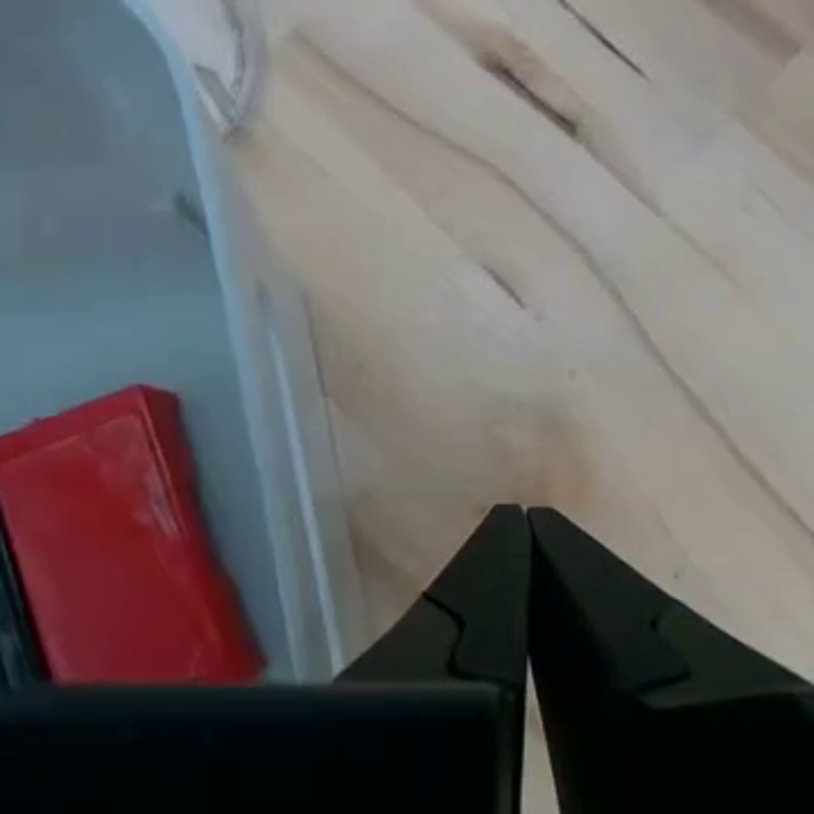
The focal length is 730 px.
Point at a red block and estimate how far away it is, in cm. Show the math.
Pixel: (127, 586)
Opposite edges: (23, 587), (204, 529)
Size in the image = √((204 − 23)² + (587 − 529)²) = 190 px
Real size ≈ 3.6 cm
Distance = focal length × real size ÷ size in the image = 730 × 3.6 ÷ 190 = 13.8 cm
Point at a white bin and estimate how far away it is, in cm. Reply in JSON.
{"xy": [1, 261], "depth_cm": 16.3}
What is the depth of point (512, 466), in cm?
16.1
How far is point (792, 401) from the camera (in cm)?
16.2
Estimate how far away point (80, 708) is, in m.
0.034
